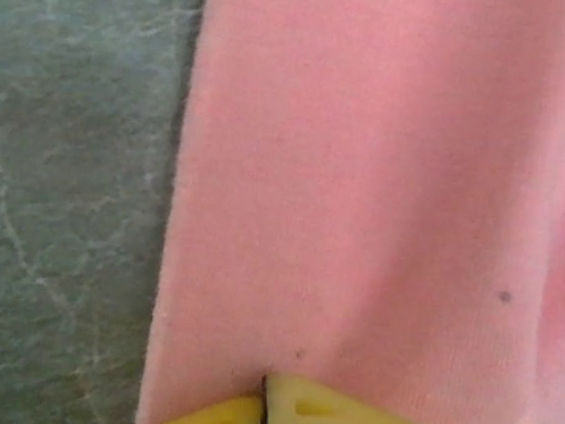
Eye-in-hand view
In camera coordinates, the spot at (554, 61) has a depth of 104 mm.
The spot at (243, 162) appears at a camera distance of 91 mm.
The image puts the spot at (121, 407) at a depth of 90 mm.
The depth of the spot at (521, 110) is 104 mm.
